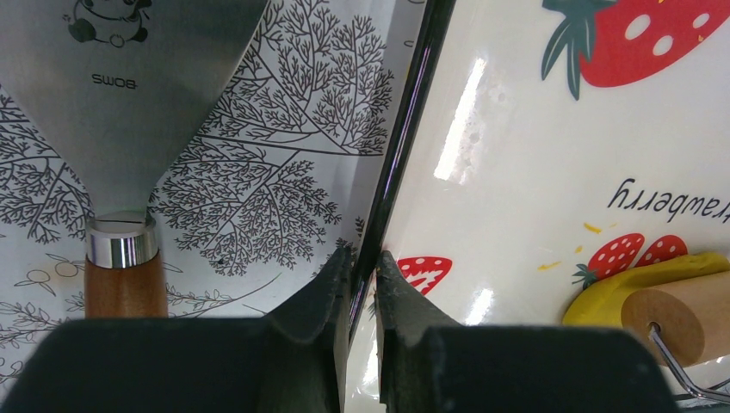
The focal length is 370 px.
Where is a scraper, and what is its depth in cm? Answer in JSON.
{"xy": [117, 66], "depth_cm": 10.1}
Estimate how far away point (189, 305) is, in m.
0.154
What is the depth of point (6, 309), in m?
0.134
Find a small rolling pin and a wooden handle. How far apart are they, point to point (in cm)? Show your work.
Small rolling pin: at (685, 305), depth ~ 17.4 cm
Wooden handle: at (125, 292), depth ~ 11.9 cm
Difference across the image ~ 23.1 cm
Depth difference = 17.4 - 11.9 = 5.5 cm
Total distance = sqrt(difference across the image**2 + depth difference**2) = sqrt(23.1**2 + 5.5**2) = 23.7 cm
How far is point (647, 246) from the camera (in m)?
0.202
